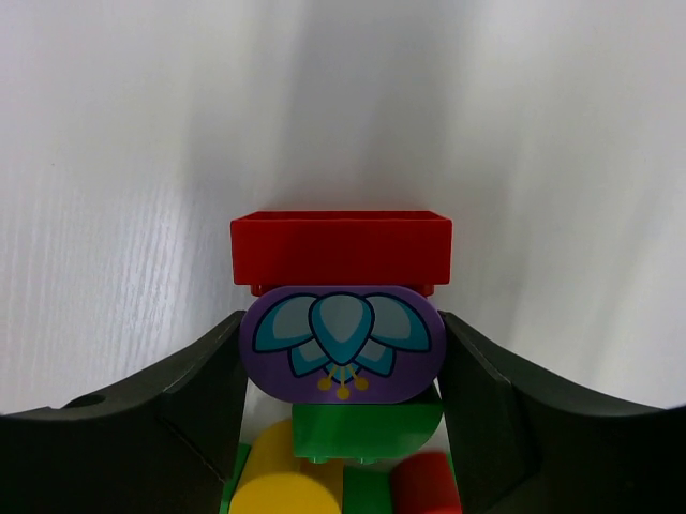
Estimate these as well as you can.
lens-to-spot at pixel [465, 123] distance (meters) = 0.143
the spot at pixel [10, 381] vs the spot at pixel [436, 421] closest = spot at pixel [436, 421]
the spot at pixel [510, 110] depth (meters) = 0.142
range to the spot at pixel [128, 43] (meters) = 0.138
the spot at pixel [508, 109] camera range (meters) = 0.142
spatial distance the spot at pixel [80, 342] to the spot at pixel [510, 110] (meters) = 0.177
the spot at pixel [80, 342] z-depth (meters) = 0.158
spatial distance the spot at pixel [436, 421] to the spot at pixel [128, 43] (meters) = 0.158
